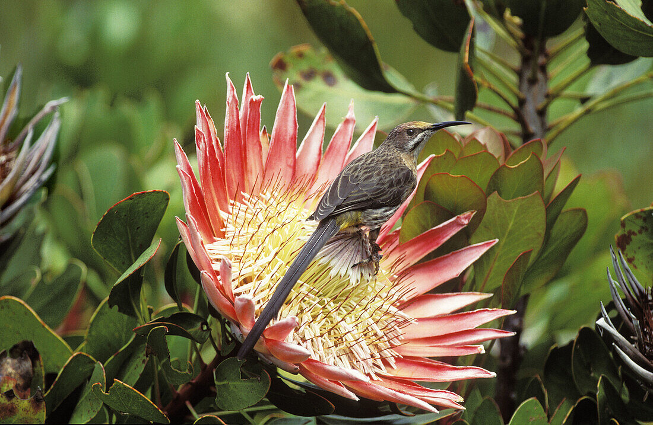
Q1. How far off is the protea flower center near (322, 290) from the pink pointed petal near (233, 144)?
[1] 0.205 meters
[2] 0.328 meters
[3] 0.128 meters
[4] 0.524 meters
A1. [3]

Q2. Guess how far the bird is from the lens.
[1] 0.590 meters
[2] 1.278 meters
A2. [1]

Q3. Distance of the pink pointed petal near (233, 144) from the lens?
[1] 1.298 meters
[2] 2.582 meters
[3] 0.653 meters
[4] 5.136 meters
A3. [3]

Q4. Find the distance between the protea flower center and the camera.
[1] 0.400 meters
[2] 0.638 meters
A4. [2]

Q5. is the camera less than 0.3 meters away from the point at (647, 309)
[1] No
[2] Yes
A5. [1]

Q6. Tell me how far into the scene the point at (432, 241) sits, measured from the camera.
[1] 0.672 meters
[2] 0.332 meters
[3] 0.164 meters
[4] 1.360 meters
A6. [1]

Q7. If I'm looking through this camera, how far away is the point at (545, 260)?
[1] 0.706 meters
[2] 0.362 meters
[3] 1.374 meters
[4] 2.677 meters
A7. [1]

